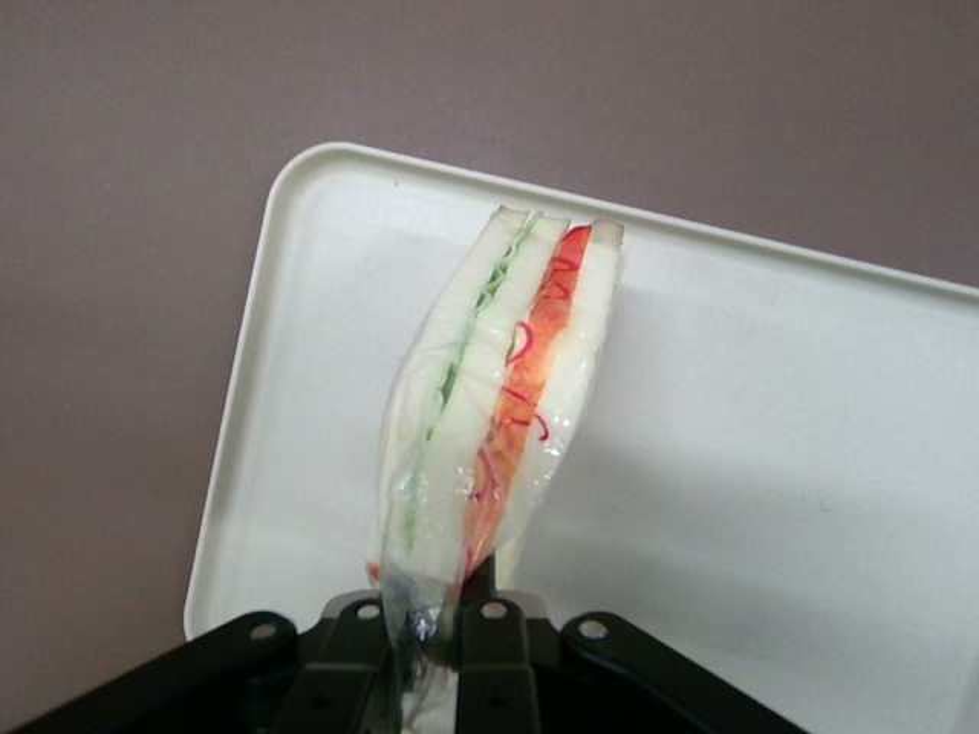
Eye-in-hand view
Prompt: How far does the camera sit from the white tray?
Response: 26.8 centimetres

